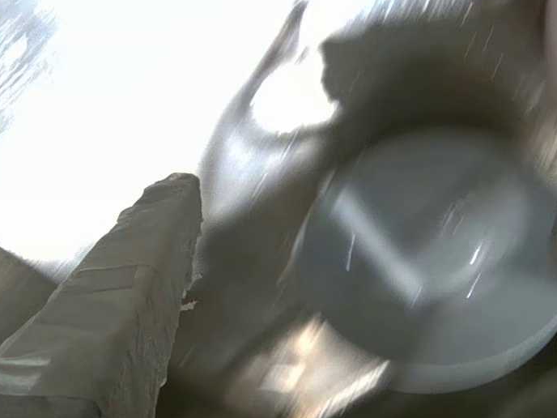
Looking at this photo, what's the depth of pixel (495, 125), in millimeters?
Maybe 245 mm.

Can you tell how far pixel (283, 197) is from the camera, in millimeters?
Maybe 272 mm.

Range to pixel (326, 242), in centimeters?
I'd say 27.9 cm.

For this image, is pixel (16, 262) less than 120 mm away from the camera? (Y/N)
N

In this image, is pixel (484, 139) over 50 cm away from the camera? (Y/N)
N

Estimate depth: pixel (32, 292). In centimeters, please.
Roughly 30.4 cm.

